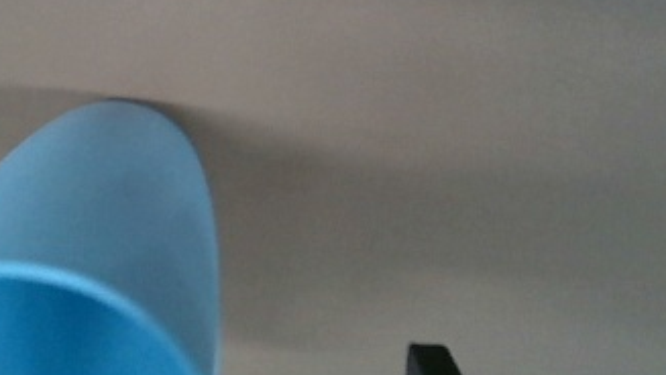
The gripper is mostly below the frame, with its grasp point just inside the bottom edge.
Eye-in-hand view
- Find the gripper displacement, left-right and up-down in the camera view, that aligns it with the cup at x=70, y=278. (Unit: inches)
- left by 0.8 in; up by 0.9 in
